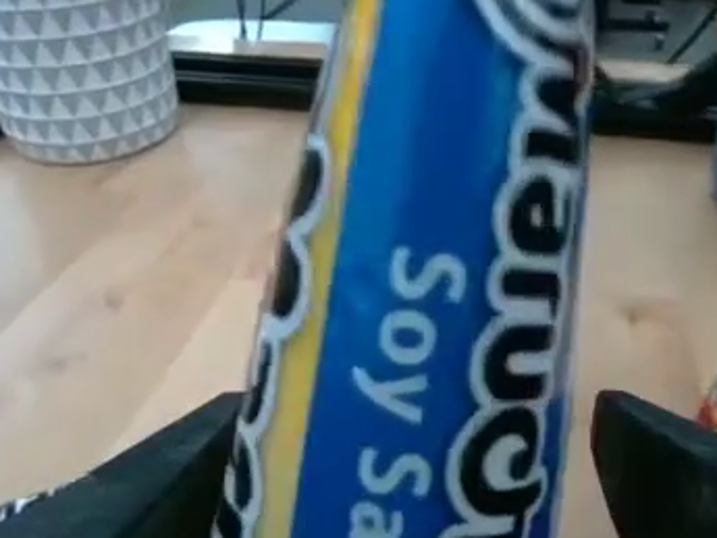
Prompt: The spot at pixel (102, 21) and the spot at pixel (362, 277): which is further from the camera?
[A] the spot at pixel (362, 277)
[B] the spot at pixel (102, 21)
Response: B

Prompt: Give me the range from the camera to the spot at pixel (512, 487).
[A] 6.4cm
[B] 1.6cm
[C] 3.2cm
Response: A

Prompt: Compute the depth of the spot at pixel (337, 217) in camera coordinates.
[A] 6.4cm
[B] 9.5cm
[C] 14.0cm
[D] 4.3cm
Response: A

Prompt: Which one is closer to the lens, the spot at pixel (543, 187) or the spot at pixel (181, 333), in this image?
[A] the spot at pixel (543, 187)
[B] the spot at pixel (181, 333)
Response: A

Prompt: How far from the spot at pixel (512, 487) is the spot at pixel (181, 333)?
[A] 14.3cm
[B] 55.1cm
[C] 108.2cm
[D] 28.1cm
Response: D

Prompt: Find the depth of the spot at pixel (568, 287).
[A] 24.3cm
[B] 3.6cm
[C] 6.8cm
[D] 12.9cm
Response: C

Prompt: Estimate, in the real 3D scene, the distance from the spot at pixel (362, 277) to the spot at pixel (102, 21).
[A] 22.5cm
[B] 44.4cm
Response: B

Prompt: How far is the spot at pixel (543, 187) away from the spot at pixel (337, 217)?
[A] 0.9cm
[B] 2.0cm
Response: B

